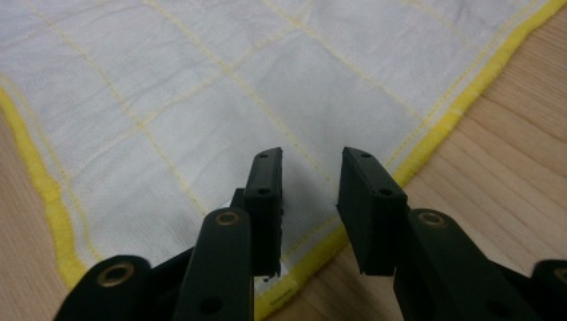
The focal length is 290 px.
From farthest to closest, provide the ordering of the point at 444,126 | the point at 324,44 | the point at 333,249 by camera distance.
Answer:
the point at 324,44
the point at 444,126
the point at 333,249

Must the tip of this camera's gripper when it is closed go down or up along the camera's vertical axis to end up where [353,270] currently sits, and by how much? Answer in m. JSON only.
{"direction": "down", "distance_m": 0.033}

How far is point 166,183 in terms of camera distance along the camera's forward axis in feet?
0.397

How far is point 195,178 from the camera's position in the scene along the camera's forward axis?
0.398 feet

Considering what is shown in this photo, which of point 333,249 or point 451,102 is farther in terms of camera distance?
point 451,102

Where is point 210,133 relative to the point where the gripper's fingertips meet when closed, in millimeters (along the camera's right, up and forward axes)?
(-41, 19, 18)

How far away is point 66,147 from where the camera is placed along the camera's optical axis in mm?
132

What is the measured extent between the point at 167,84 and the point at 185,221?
71 mm

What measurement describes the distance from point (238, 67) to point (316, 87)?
0.041 m

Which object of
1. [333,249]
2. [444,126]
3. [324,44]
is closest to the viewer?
[333,249]

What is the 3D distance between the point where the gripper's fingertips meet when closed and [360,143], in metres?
0.031

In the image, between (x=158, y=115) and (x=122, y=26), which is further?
(x=122, y=26)

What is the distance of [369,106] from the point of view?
5.23 inches

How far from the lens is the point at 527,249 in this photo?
10.4cm

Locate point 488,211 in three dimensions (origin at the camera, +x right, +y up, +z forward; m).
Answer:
(0.079, -0.020, 0.110)

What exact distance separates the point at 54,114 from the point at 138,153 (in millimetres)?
53

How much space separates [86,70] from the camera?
152 mm

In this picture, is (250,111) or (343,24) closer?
(250,111)

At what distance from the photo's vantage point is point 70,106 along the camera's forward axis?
0.142m

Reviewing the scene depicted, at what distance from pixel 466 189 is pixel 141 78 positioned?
158mm

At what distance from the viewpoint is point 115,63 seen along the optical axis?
153 mm

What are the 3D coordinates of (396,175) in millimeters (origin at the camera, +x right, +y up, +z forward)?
(46, -6, 118)

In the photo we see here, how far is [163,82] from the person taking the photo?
5.71 inches

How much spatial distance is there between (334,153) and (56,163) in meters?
0.123

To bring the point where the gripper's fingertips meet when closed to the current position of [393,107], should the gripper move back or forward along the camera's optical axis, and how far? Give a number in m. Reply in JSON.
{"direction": "forward", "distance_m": 0.020}

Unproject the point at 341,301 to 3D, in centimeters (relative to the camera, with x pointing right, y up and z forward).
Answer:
(2.0, -4.9, 10.0)

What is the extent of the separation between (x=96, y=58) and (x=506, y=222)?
0.675 ft
